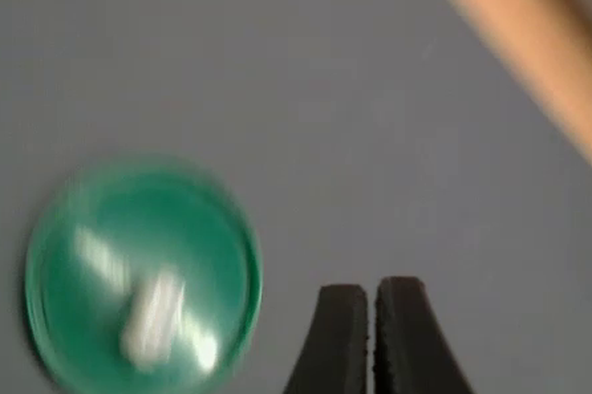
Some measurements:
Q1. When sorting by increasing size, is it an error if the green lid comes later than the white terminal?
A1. no

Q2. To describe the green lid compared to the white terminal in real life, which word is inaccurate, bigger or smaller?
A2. smaller

